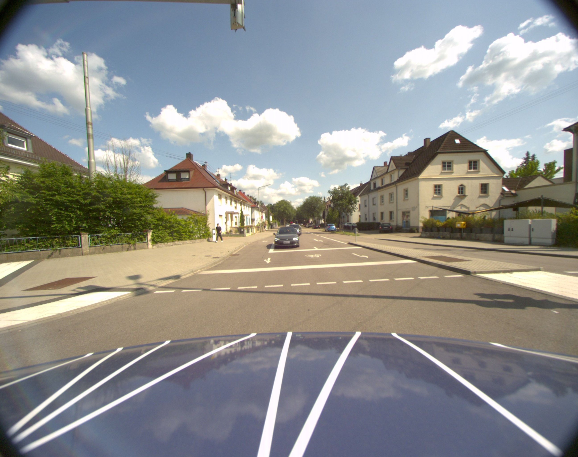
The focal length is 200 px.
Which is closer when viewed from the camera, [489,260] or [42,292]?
[42,292]

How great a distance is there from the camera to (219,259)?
10.3m

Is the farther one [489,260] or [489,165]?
[489,165]

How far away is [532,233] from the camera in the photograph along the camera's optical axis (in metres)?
11.9

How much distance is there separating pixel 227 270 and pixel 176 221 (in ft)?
31.8

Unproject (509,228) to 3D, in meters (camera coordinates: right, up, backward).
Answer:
(13.93, 0.16, -12.90)

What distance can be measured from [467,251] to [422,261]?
639 cm

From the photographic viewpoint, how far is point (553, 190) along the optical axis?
22.1 m

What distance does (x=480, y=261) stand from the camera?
7999 millimetres

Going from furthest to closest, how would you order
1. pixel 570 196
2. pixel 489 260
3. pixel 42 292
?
pixel 570 196, pixel 489 260, pixel 42 292

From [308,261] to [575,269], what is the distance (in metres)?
8.80

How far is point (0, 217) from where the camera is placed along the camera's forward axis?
9055 mm

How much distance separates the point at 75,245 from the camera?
36.4 feet

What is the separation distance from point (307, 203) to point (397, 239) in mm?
49316

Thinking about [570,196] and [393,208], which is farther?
[393,208]

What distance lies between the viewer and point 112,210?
11807 millimetres

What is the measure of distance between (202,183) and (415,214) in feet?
91.8

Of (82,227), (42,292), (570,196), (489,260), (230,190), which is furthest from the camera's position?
(230,190)

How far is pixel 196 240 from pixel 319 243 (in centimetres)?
1028

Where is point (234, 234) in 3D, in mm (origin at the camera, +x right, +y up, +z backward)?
(-7009, -508, -25764)

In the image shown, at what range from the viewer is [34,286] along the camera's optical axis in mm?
6252

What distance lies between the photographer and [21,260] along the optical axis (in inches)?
375

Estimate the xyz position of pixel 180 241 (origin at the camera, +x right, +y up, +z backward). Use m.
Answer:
(-8.69, -0.85, -16.10)
